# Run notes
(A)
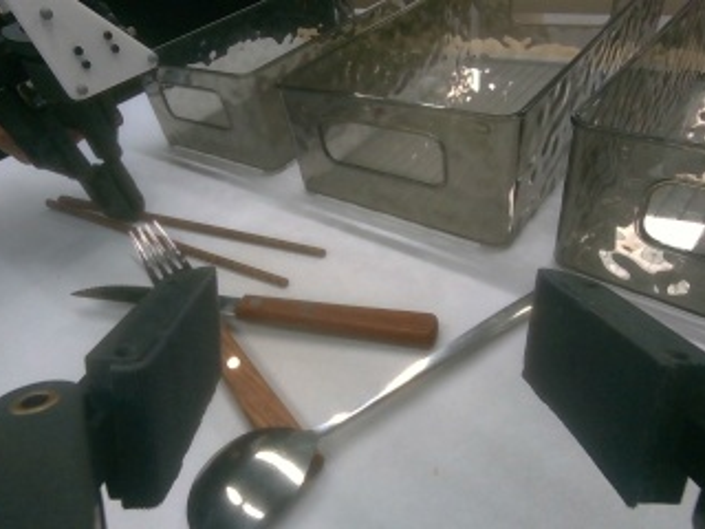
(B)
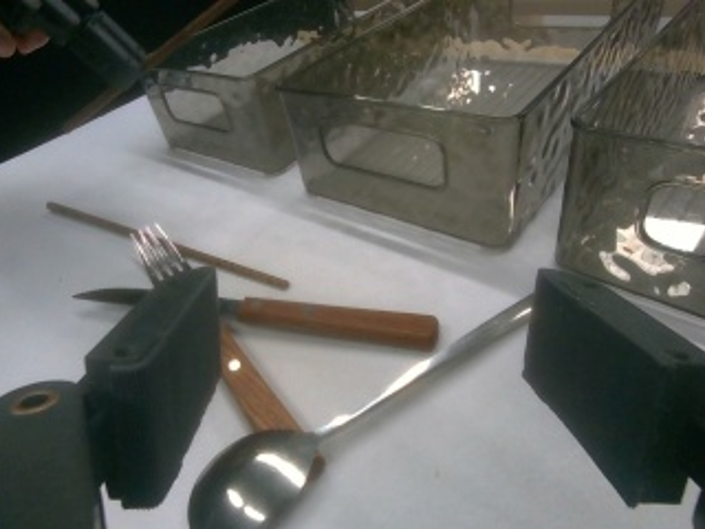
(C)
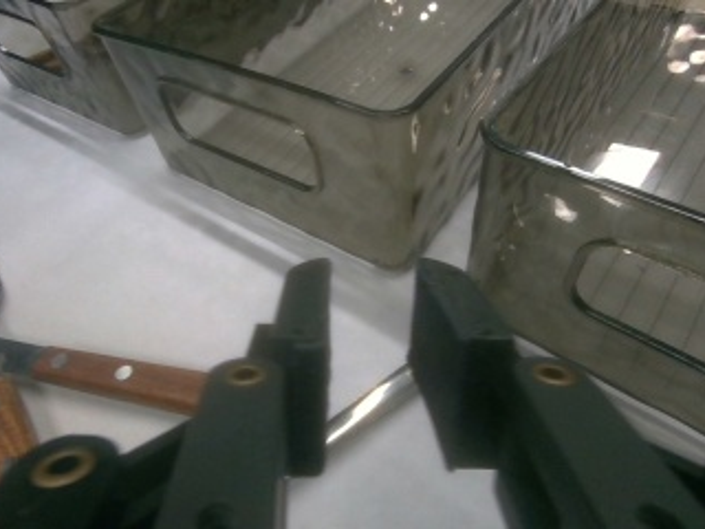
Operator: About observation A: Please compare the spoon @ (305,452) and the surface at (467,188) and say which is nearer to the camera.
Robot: Of the spoon @ (305,452) and the surface at (467,188), the one in front from the camera's view is the spoon @ (305,452).
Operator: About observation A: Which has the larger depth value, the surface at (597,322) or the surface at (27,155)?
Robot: Of the surface at (597,322) and the surface at (27,155), the one farther from the camera is the surface at (27,155).
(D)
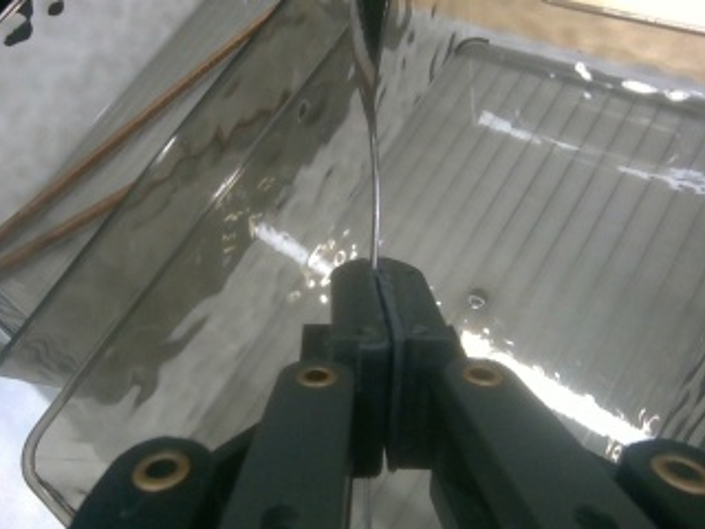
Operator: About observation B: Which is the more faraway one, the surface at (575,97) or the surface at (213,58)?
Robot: Comparing the surface at (213,58) and the surface at (575,97), the more distant object is the surface at (213,58).
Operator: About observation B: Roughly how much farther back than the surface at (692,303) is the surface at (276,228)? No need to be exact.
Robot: Measured from the camera, the surface at (276,228) sits behind the surface at (692,303) by 11 centimetres.
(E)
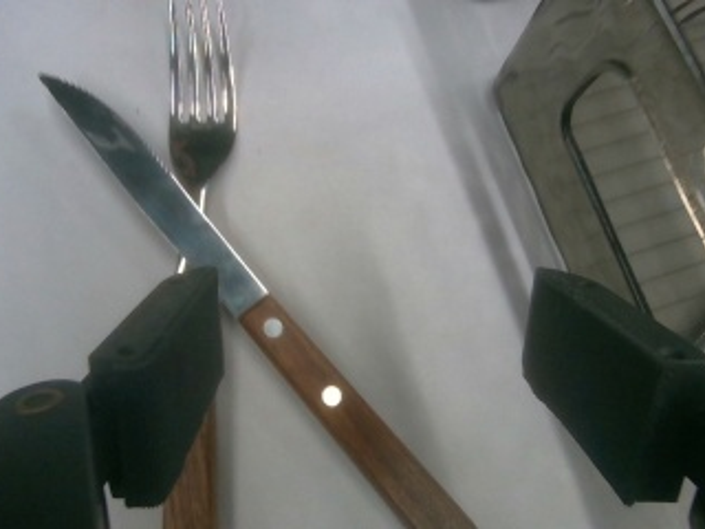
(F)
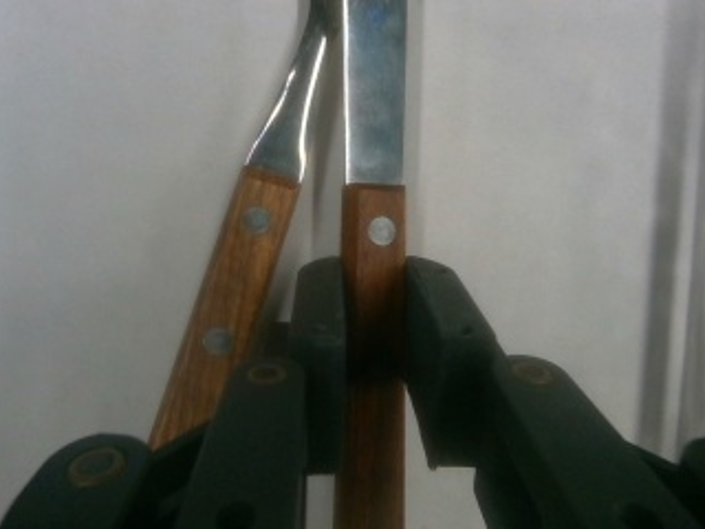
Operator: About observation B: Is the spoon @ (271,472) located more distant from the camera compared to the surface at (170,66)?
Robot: No
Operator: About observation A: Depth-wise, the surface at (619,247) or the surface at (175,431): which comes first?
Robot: Between the surface at (619,247) and the surface at (175,431), the lens is nearest to the surface at (175,431).
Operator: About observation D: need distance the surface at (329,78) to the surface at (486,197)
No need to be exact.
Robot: The estimated distance from the surface at (486,197) to the surface at (329,78) is 9 centimetres.
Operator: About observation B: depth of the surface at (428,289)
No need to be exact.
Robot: Looking through the camera, the surface at (428,289) is about 25 centimetres away.
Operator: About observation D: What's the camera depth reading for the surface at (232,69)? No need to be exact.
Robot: From the look of it, the surface at (232,69) is 18 centimetres from the camera.
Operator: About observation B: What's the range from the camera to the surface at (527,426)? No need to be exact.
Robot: The camera sees the surface at (527,426) at a depth of 19 centimetres.
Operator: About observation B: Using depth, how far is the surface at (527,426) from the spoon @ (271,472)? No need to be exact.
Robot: The actual distance between the surface at (527,426) and the spoon @ (271,472) is close to 10 centimetres.
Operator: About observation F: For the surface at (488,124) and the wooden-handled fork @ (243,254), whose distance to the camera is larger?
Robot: Between the surface at (488,124) and the wooden-handled fork @ (243,254), the object deeper in the scene is the surface at (488,124).
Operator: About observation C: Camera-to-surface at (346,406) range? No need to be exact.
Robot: Along the camera's viewing axis, the surface at (346,406) is 16 centimetres out.
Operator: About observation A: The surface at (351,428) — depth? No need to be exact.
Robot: The surface at (351,428) sits 20 centimetres from the camera.
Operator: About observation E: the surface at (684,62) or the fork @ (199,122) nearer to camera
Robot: The nearer to the camera, of the surface at (684,62) and the fork @ (199,122), is the surface at (684,62).
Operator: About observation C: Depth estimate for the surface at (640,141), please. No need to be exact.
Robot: The camera is separated from the surface at (640,141) by 23 centimetres.
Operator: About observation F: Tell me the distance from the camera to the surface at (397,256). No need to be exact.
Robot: From the lens, the surface at (397,256) is about 9 centimetres away.
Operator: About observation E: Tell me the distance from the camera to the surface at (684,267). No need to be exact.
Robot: From where the picture was taken, the surface at (684,267) is about 18 centimetres away.
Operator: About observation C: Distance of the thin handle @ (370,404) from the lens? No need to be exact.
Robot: The photo places the thin handle @ (370,404) at a depth of 16 centimetres.
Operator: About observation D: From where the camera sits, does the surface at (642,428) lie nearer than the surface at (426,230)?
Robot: Yes
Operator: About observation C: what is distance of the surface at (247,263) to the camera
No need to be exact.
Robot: The surface at (247,263) lies at roughly 21 centimetres from the camera.
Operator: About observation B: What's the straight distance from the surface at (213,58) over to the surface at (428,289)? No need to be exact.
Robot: Measured point to point, the surface at (213,58) and the surface at (428,289) are 34 centimetres apart.
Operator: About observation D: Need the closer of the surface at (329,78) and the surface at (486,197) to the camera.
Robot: The surface at (329,78) and the surface at (486,197) differ in depth, and the closer of them is the surface at (329,78).
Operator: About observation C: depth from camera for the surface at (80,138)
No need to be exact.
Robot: Along the camera's viewing axis, the surface at (80,138) is 28 centimetres out.
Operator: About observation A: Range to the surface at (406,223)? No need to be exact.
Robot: From the look of it, the surface at (406,223) is 29 centimetres from the camera.
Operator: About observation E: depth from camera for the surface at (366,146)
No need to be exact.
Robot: The depth of the surface at (366,146) is 18 centimetres.
